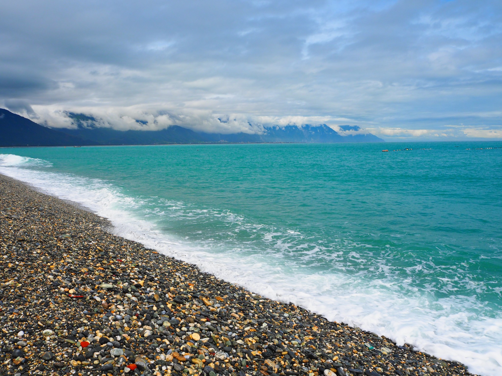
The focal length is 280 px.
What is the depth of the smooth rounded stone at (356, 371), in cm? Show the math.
Endpoints: (348, 370), (363, 372)
True size ≈ 34.0 cm
Size in the image = √((363 - 348)² + (372 - 370)²) = 15 px
Distance = focal length · true size / size in the image = 280 · 34.0 / 15 = 634.7 cm
